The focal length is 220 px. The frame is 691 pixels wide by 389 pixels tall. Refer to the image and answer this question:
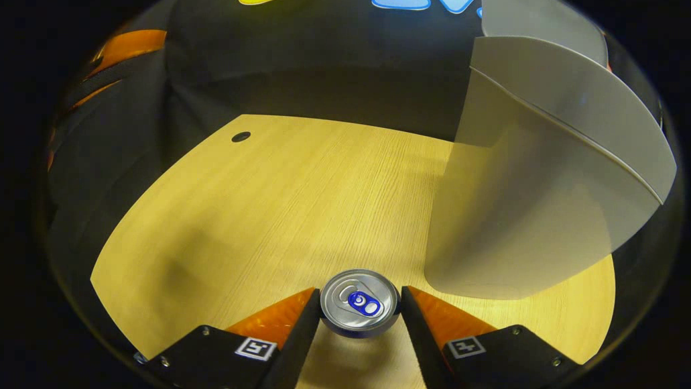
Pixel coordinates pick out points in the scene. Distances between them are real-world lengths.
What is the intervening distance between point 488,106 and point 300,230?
0.937ft

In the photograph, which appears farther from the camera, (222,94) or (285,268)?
(222,94)

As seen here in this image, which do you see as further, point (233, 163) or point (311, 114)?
point (311, 114)

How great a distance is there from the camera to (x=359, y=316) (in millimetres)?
118

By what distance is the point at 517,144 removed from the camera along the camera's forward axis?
0.082m

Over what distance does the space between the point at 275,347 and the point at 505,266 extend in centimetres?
18.7

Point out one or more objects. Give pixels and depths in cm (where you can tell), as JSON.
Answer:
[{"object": "silver pop can", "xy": [360, 302], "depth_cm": 12.3}, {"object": "white garbage bin", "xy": [532, 174]}, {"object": "wooden table", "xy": [250, 221], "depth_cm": 32.0}]

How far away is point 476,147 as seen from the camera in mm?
145

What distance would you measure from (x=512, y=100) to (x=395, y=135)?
416 millimetres

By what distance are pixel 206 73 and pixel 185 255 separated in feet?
1.820

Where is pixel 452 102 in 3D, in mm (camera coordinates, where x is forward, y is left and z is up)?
(382, -227, 228)

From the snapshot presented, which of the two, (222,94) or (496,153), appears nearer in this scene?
(496,153)

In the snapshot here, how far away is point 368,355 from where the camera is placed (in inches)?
6.85

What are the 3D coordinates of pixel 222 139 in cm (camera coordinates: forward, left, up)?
(51.5, 35.0, 17.8)

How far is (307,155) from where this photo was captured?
432mm

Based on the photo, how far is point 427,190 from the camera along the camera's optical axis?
13.89 inches

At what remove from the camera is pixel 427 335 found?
79 mm

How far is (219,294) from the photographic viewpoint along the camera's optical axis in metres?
0.230
